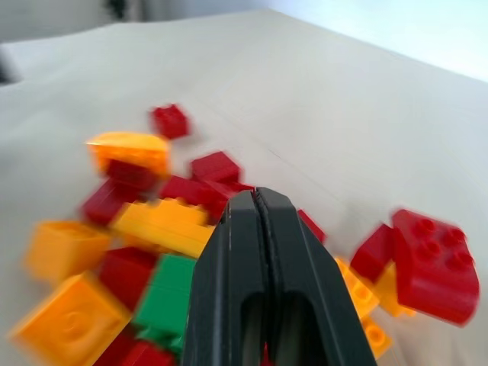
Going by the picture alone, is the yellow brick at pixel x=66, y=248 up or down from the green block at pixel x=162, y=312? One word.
Up

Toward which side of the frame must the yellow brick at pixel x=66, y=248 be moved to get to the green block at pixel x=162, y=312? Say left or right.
Right

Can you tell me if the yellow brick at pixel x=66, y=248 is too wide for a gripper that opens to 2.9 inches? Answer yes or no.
No

